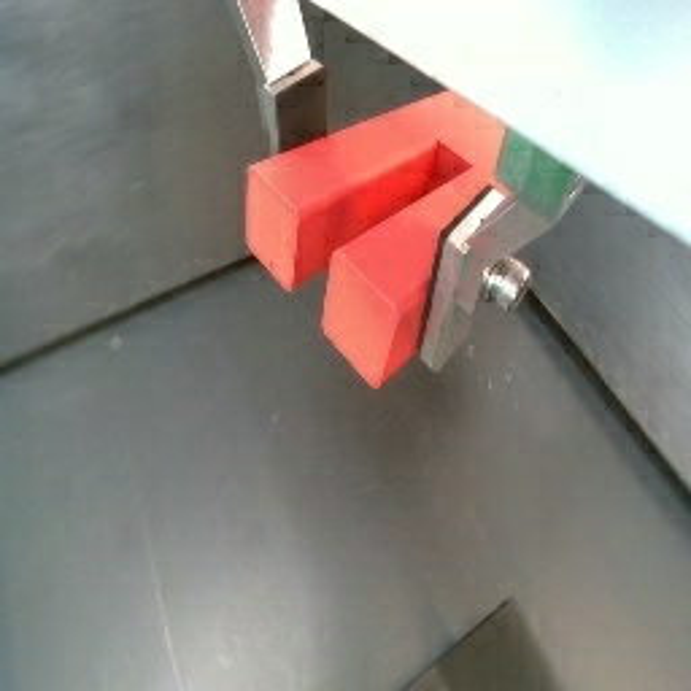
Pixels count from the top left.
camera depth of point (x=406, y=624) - 7.6 inches
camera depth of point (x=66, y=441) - 9.0 inches
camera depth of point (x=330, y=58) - 11.0 inches
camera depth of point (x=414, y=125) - 7.1 inches
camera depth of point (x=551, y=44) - 2.5 inches
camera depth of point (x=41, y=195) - 9.2 inches
